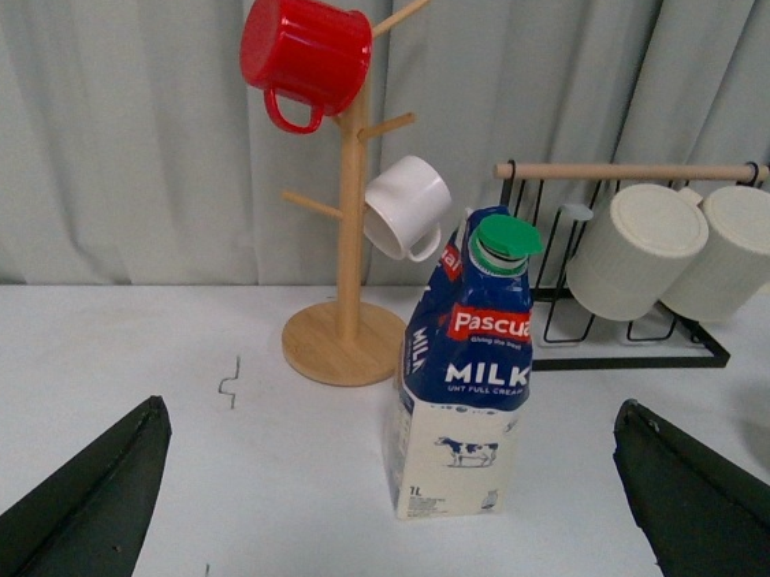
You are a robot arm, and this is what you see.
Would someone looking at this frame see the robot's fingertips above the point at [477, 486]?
Yes.
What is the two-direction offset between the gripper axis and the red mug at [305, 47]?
Move 2.5 centimeters left and 2.9 centimeters up.
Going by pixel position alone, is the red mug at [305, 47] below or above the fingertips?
In the 2D image, the red mug at [305, 47] is above the fingertips.
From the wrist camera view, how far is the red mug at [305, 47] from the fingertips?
I estimate 30.9 centimeters.
